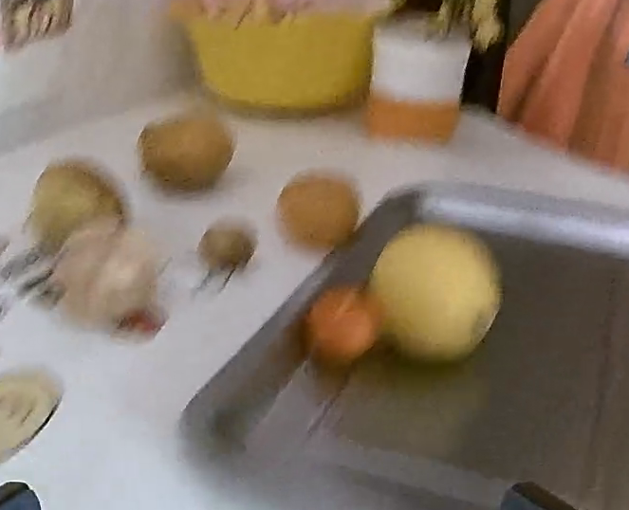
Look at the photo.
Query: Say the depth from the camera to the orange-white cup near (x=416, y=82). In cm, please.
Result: about 57.1 centimeters
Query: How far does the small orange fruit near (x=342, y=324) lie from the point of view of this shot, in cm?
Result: about 31.2 centimeters
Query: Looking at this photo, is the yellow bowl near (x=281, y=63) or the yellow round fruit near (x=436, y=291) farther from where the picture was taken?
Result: the yellow bowl
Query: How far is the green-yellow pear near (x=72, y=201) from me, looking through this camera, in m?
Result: about 0.356 meters
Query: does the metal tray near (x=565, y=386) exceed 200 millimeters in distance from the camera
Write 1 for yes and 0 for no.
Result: 1
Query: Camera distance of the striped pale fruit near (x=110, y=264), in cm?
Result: about 31.6 centimeters
